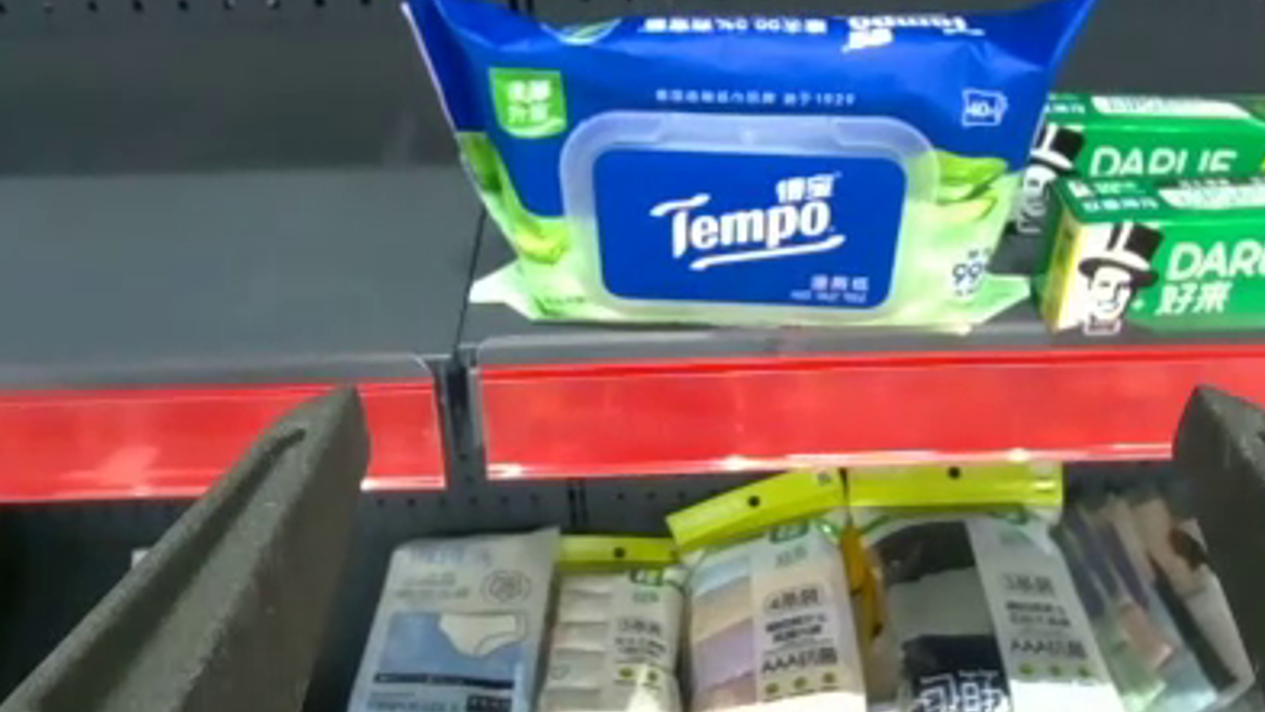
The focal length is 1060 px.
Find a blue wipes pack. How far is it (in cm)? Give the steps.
Location: (741, 169)
Edge pixels: (462, 160), (1025, 157)
Span in the image = sqrt((1025 - 462)^2 + (160 - 157)^2) = 563 px
Physical span ≈ 17.4 cm
Depth = focal length * physical span / span in the image = 1060 * 17.4 / 563 = 32.8 cm
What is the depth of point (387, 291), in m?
0.397
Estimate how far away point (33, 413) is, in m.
0.363
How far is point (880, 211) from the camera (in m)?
0.325
